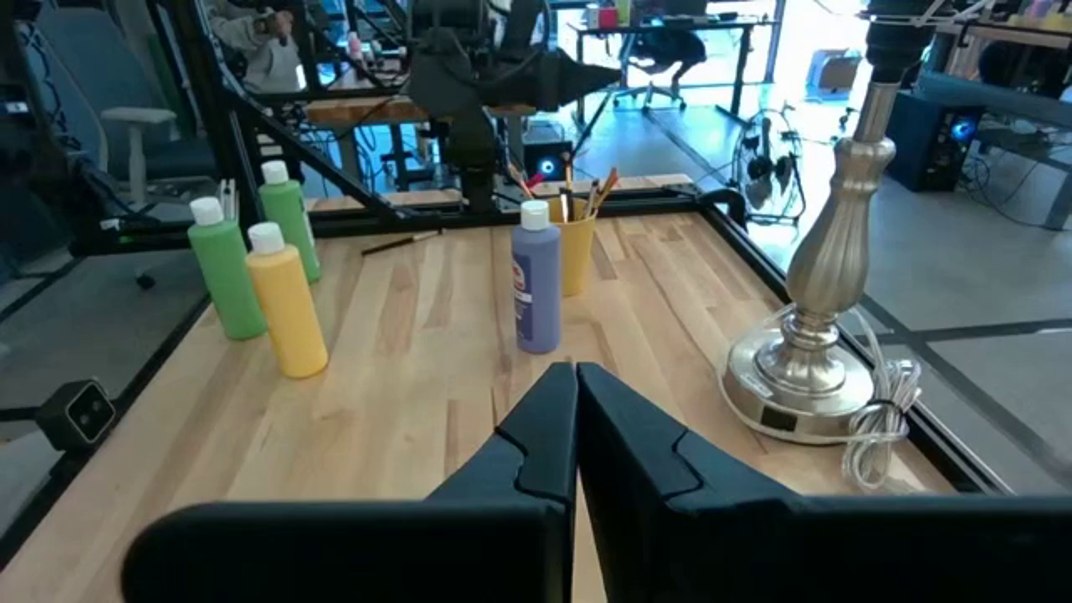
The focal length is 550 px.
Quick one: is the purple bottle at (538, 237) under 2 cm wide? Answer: no
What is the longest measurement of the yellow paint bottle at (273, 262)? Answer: Estimated 17 cm.
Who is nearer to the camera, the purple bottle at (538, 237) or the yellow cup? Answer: The purple bottle is the nearer one.
